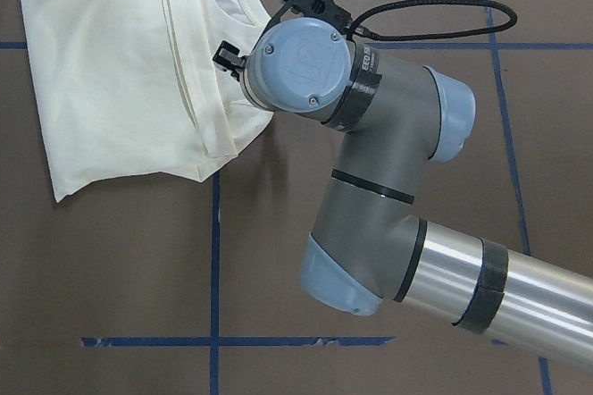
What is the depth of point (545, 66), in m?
0.892
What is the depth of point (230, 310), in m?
0.768
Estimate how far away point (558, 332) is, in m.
0.492
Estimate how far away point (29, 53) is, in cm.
88.9
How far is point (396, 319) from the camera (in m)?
0.768
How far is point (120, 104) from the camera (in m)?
0.850
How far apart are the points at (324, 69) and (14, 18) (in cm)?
57.5
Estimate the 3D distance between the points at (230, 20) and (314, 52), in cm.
42.3
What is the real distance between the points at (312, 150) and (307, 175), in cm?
3.8
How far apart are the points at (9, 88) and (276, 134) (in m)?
0.376
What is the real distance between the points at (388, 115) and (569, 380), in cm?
46.9
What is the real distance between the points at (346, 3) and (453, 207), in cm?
33.1
